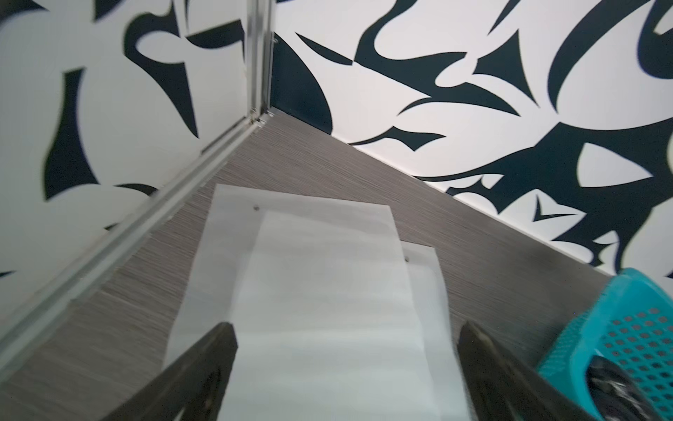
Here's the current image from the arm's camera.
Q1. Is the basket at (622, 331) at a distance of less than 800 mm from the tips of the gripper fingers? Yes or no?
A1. Yes

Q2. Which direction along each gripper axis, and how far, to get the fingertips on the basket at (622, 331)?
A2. 371 mm right, 195 mm down and 143 mm forward

